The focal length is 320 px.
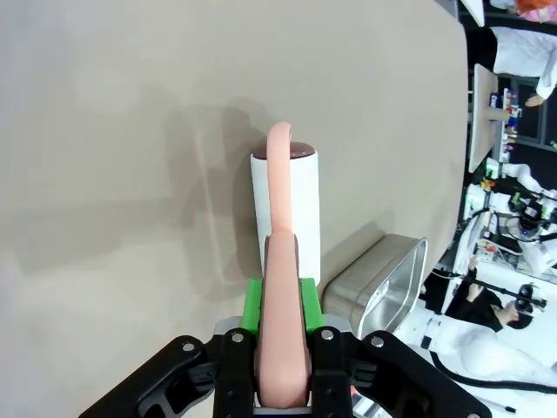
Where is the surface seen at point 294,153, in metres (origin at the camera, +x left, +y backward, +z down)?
(-0.010, -0.187, -0.036)

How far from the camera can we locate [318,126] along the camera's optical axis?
0.850 ft

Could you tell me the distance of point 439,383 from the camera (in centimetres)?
7.8

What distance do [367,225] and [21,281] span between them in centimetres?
34.5

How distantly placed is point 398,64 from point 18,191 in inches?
15.79

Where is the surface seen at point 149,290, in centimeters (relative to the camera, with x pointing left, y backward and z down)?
(7.8, -17.9, 4.7)

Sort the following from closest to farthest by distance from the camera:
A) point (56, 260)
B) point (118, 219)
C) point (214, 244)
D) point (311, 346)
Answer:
point (311, 346) → point (56, 260) → point (118, 219) → point (214, 244)

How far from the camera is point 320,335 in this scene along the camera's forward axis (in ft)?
0.344

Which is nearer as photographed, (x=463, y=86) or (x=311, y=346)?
(x=311, y=346)

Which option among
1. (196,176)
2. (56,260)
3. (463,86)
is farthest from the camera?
(463,86)

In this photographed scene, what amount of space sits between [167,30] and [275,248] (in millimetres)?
132

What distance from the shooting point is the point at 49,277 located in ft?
0.430

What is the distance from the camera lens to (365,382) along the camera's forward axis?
100 millimetres

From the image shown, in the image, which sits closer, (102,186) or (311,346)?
(311,346)

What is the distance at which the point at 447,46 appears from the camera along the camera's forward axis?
49.5 centimetres

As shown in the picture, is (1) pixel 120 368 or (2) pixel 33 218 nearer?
(2) pixel 33 218

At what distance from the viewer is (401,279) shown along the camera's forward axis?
439 mm

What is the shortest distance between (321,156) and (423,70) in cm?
28.7

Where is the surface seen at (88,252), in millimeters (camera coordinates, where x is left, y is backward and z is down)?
(100, -146, 20)

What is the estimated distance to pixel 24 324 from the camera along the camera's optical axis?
0.122 metres

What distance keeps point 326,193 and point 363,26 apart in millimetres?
179

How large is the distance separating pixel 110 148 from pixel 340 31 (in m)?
0.224

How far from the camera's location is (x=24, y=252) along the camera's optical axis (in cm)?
12.0
